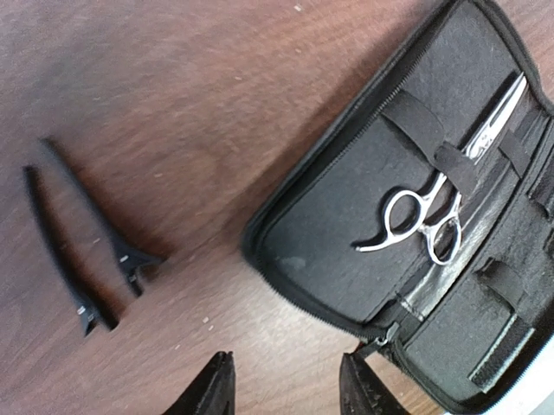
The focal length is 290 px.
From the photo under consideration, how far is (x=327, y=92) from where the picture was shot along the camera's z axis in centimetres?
14.4

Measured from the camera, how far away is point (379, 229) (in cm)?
14.6

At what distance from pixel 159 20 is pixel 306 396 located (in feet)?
0.829

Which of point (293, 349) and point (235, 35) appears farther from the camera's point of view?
point (293, 349)

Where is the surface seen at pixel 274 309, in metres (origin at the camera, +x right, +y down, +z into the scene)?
(-0.005, 0.053, 0.159)

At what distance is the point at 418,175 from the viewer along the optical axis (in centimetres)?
14.3

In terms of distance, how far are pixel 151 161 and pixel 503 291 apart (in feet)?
0.720

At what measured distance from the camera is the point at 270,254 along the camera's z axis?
0.140 metres

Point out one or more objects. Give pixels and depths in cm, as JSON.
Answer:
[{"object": "case", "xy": [346, 216], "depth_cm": 14.2}]

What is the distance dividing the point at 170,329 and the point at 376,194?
0.461 ft

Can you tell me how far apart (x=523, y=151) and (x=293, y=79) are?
159 mm

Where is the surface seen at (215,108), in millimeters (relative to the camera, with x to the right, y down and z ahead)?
(-36, -56, 141)

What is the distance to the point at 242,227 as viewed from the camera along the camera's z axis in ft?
0.496

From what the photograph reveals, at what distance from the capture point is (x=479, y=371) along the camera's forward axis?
145 millimetres

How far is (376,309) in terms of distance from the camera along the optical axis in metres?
0.156

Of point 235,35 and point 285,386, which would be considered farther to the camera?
point 285,386

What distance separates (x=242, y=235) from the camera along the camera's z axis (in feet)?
0.494
